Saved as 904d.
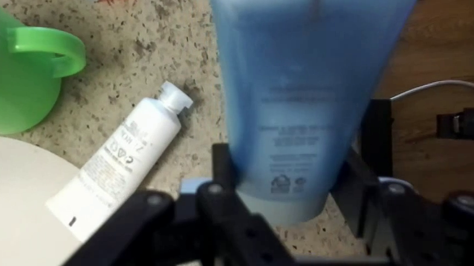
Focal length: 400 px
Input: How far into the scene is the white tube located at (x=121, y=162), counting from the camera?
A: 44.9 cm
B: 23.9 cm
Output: B
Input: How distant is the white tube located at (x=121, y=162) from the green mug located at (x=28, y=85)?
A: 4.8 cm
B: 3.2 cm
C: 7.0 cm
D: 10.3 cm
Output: C
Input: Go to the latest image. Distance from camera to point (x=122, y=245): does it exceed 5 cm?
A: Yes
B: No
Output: A
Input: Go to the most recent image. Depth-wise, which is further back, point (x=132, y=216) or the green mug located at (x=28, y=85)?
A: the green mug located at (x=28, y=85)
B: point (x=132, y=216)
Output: A
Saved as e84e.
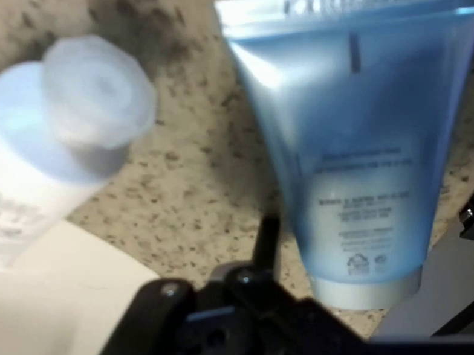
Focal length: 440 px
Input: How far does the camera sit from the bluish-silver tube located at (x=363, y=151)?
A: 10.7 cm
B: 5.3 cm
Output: A
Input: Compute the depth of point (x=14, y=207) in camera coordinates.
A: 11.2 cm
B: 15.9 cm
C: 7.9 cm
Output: A
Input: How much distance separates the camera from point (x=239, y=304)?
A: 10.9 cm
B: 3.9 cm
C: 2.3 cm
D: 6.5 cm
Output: A
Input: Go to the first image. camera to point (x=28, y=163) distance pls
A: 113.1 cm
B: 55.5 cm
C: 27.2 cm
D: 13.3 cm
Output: C
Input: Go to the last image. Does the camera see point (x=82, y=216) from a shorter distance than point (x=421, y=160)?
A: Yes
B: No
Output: B
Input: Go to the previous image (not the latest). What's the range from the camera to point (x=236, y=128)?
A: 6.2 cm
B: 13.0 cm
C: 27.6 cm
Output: B
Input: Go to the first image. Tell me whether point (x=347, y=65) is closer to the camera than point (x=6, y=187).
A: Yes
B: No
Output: A
